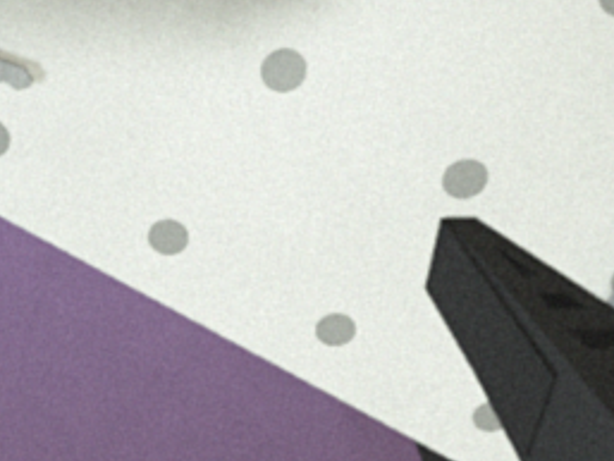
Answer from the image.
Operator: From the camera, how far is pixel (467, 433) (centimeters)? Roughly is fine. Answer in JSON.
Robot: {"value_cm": 26}
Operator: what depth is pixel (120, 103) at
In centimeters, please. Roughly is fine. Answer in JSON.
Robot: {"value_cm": 19}
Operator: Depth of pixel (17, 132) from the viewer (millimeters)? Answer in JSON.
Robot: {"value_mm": 191}
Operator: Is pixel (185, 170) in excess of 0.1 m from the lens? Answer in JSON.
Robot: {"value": true}
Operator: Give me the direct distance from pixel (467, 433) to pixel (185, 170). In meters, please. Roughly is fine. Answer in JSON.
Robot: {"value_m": 0.13}
